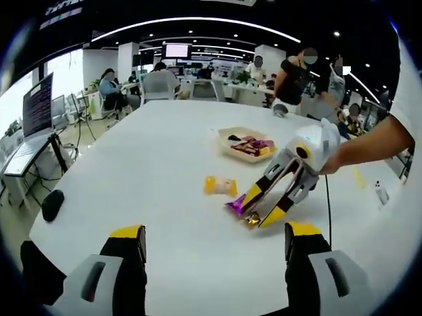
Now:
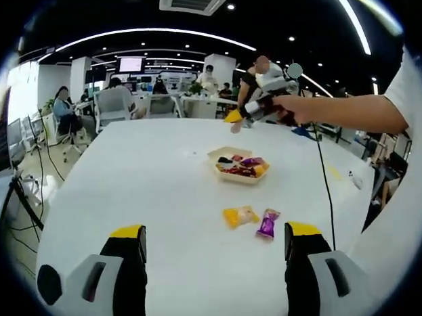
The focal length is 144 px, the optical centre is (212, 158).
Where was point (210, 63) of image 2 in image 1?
[259, 54]
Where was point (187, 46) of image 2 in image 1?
[235, 35]
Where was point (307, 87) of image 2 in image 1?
[357, 90]
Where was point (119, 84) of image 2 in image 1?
[164, 68]
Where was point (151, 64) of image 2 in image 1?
[201, 51]
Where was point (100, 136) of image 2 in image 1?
[137, 111]
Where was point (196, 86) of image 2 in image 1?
[243, 75]
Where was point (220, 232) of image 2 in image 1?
[193, 192]
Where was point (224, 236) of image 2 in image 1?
[194, 197]
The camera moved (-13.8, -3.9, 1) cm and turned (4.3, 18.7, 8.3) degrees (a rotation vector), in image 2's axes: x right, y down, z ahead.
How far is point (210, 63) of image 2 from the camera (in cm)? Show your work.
Match in image 1: (259, 54)
Lens distortion: too large to triangulate
Depth by eye ≈ 472.7 cm
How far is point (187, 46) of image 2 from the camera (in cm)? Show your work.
Match in image 1: (235, 35)
Lens distortion: too large to triangulate
Depth by eye ≈ 394.9 cm
